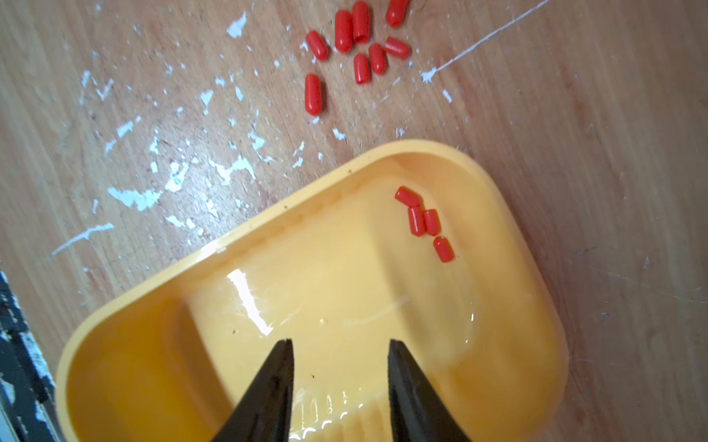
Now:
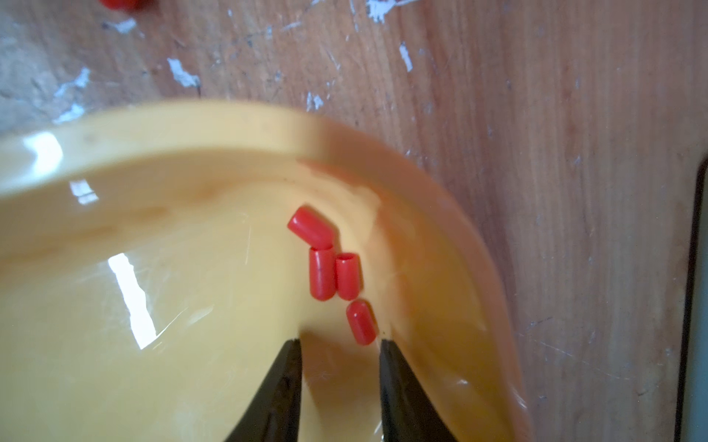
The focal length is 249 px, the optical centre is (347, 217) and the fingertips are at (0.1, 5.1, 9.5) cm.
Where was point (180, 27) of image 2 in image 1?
[336, 114]
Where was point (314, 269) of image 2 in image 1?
[412, 218]
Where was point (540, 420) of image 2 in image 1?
[606, 335]
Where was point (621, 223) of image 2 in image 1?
[651, 165]
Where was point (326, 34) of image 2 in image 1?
[401, 97]
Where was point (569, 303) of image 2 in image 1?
[613, 234]
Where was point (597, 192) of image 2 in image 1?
[618, 146]
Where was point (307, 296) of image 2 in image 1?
[409, 234]
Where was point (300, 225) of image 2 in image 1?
[401, 196]
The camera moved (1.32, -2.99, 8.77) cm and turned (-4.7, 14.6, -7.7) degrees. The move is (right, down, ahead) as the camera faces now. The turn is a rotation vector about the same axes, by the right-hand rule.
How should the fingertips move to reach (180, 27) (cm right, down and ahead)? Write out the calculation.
In image 1: (336, 114)
Lens distortion: small
Without the rotation = (336, 114) rotated by (4.7, -14.6, 7.7) degrees = (286, 79)
Disparity in x = 286 - 180 = 106 px
Pixels from centre = 286 - 347 = -61 px
Depth = (focal length * move right - pixels from centre * move ahead) / disparity = (249 * 1.32 - (-61) * 8.77) / 106 = (328.68 - (-534.97)) / 106 = 863.65 / 106 = 8.1 cm
Right of the camera ≈ -5.5 cm
Down from the camera ≈ -5.8 cm
Offset = (right, down, depth) - fingertips = (-5.5, -5.8, 8.1) - (0.1, 5.1, 9.5) = (-5.6, -10.9, -1.4) cm
If I closed now, would that point be between the fingertips? no
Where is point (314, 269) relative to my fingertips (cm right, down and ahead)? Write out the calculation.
In image 1: (412, 218)
Lens distortion: small
Without the rotation = (412, 218) rotated by (4.7, -14.6, 7.7) degrees = (348, 202)
Disparity in y = 202 - 269 = -67 px
Pixels from centre = 202 - 217 = -15 px
Depth = (focal length * move down - pixels from centre * move ahead) / disparity = (249 * (-2.99) - (-15) * 8.77) / (-67) = (-744.51 - (-131.55)) / (-67) = -612.96 / (-67) = 9.1 cm
Right of the camera = (x - centre x) * depth / focal length = (314 - 347) * 9.1 / 249 = -1.2 cm
Down from the camera = (y - centre y) * depth / focal length = (269 - 217) * 9.1 / 249 = 1.9 cm
Offset = (right, down, depth) - fingertips = (-1.2, 1.9, 9.1) - (0.1, 5.1, 9.5) = (-1.3, -3.2, -0.4) cm
If I closed now, would that point be between the fingertips? no
